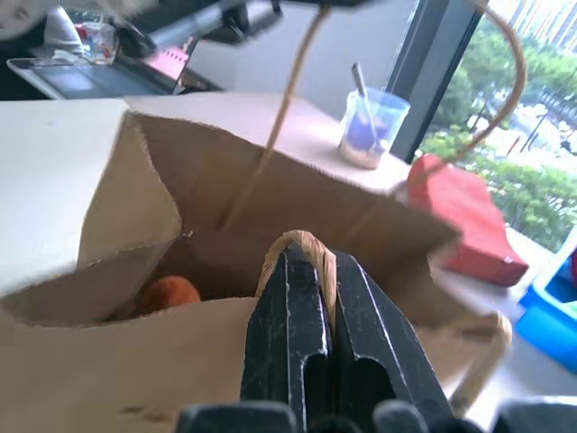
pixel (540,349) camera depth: 0.36 m.
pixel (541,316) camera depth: 0.35 m.
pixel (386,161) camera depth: 0.67 m.
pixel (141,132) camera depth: 0.14 m.
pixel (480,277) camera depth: 0.44 m.
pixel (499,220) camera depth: 0.50 m.
